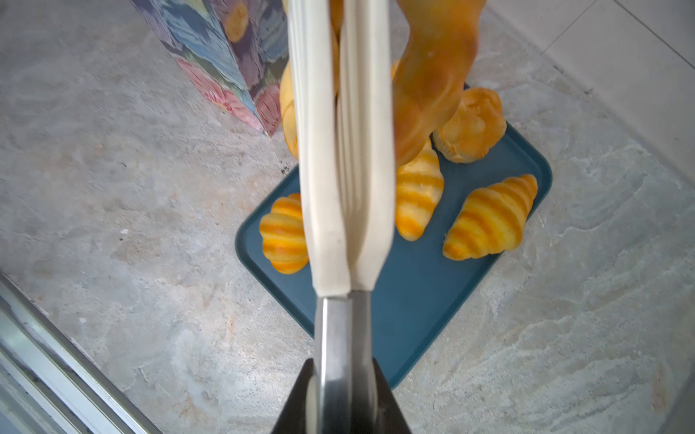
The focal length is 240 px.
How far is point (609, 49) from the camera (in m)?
0.343
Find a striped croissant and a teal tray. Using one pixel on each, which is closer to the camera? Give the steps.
Striped croissant: pixel (486, 231), depth ≈ 29.1 cm
Teal tray: pixel (425, 285), depth ≈ 32.1 cm
Depths: 29.1 < 32.1
Closer: striped croissant
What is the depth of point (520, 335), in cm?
32.5
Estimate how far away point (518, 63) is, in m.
0.370
